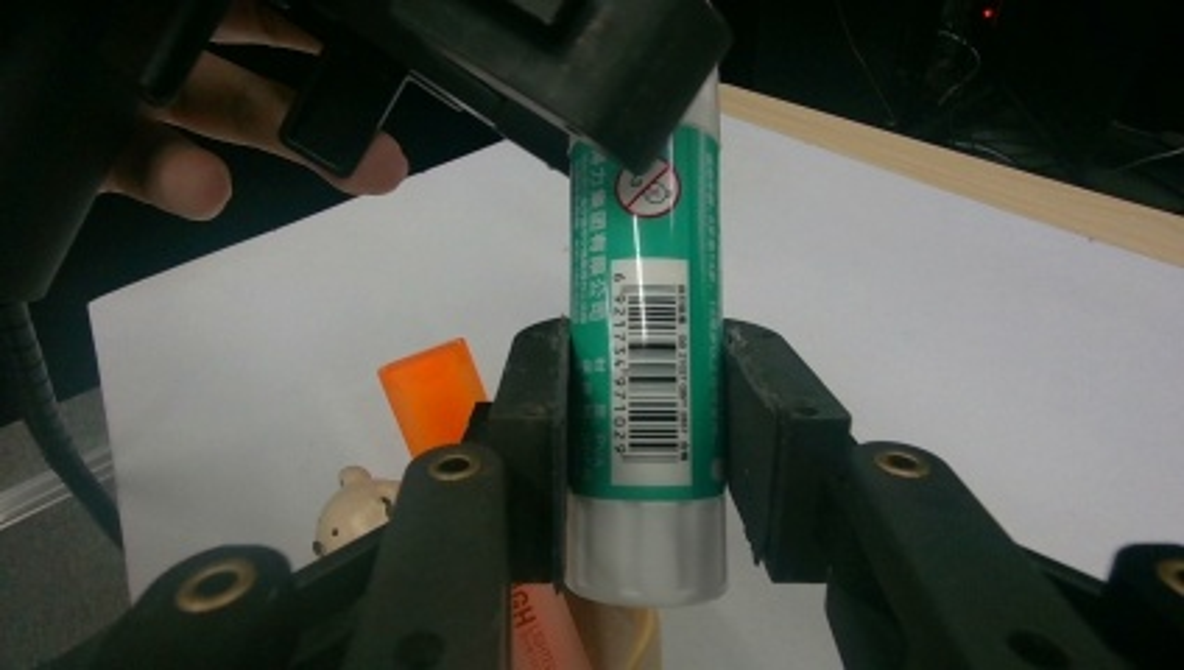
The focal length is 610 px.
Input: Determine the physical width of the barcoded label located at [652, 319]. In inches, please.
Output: Approximately 0.4in
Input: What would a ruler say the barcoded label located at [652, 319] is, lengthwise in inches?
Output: Approximately 1.2in
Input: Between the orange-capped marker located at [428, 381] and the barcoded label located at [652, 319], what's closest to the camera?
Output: The barcoded label
